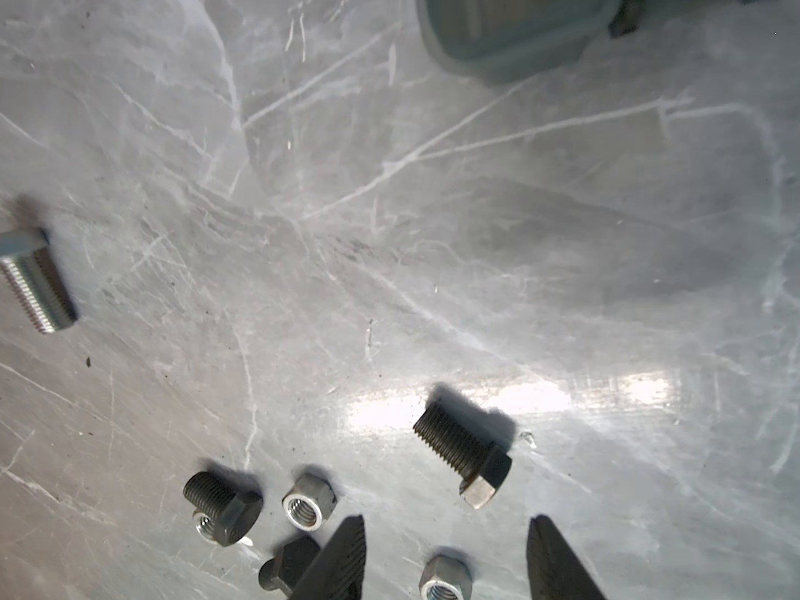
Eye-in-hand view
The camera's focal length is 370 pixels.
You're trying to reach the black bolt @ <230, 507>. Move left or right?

For the black bolt @ <230, 507>, it's left.

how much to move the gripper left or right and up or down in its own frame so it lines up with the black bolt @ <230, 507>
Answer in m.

Move 0.114 meters left and 0.086 meters down.

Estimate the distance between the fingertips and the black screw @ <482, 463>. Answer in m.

0.054 meters away.

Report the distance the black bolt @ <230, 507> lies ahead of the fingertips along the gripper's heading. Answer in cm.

7.8 centimeters or so.

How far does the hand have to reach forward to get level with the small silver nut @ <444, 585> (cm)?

4.9 centimeters.

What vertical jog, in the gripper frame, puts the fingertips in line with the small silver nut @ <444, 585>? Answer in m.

The gripper should go 0.105 meters down.

